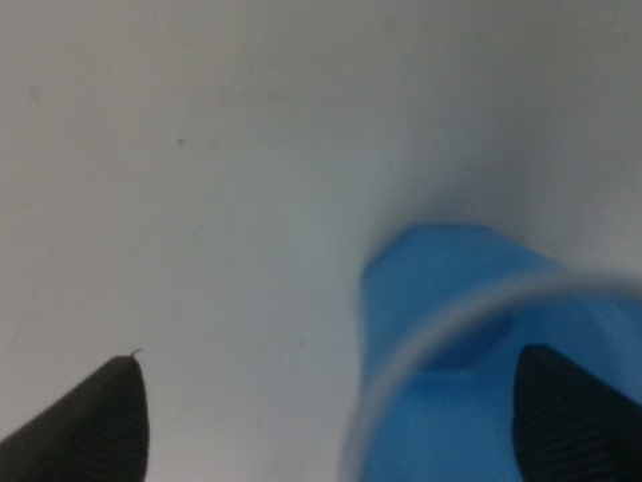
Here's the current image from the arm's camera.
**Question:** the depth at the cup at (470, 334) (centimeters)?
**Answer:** Maybe 17.9 cm.

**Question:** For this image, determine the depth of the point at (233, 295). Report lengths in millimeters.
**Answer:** Depth: 171 mm.

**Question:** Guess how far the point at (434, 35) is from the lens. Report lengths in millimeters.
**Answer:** 154 mm from the camera.

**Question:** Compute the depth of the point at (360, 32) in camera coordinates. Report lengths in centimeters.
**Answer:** It's 15.3 cm away.

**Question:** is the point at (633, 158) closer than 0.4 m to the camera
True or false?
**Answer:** True.

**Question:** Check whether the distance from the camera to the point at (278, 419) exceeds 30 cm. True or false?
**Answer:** False.

